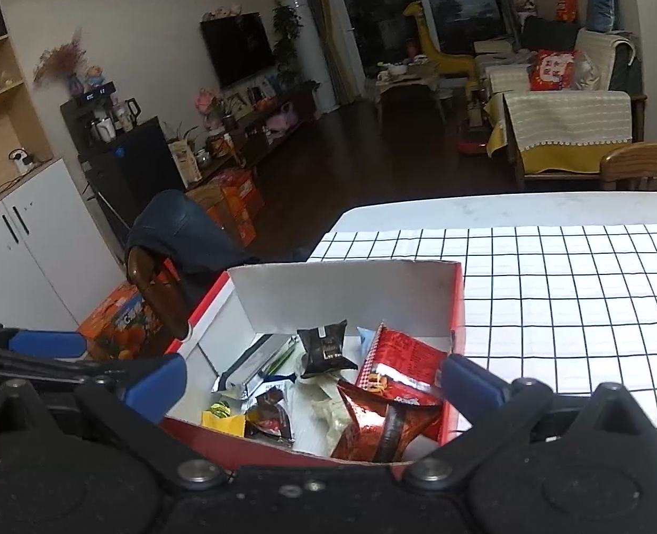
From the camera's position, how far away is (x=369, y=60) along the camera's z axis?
4.582 m

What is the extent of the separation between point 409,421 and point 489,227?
0.412 meters

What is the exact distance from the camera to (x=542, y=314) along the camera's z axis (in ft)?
1.391

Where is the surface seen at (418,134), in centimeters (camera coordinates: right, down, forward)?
(77.8, -113.3, 319.9)

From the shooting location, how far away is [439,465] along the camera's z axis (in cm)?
5.7

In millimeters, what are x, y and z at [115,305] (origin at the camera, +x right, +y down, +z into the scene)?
(-1049, 193, 1739)

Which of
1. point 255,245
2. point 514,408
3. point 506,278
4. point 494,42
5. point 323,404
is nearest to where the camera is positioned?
point 514,408

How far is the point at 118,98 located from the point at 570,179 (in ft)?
9.471

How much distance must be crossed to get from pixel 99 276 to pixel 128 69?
156.2cm

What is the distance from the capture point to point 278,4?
4.080 metres

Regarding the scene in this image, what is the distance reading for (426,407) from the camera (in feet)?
0.969

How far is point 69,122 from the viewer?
6.257 ft

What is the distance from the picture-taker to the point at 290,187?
2960mm

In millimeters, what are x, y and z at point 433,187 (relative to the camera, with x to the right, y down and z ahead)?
(651, -489, 2351)

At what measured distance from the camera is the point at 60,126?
1.864 meters

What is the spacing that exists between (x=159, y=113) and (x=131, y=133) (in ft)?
2.467

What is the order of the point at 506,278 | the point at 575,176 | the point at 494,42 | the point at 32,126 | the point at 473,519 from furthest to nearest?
the point at 494,42 → the point at 575,176 → the point at 32,126 → the point at 506,278 → the point at 473,519

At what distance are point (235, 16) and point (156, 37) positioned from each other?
125.0 cm

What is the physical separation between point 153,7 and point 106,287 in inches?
89.61

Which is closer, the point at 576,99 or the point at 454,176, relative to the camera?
the point at 576,99

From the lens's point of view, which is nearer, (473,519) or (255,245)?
(473,519)

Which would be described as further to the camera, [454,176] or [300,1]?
[300,1]

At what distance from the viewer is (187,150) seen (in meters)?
2.535
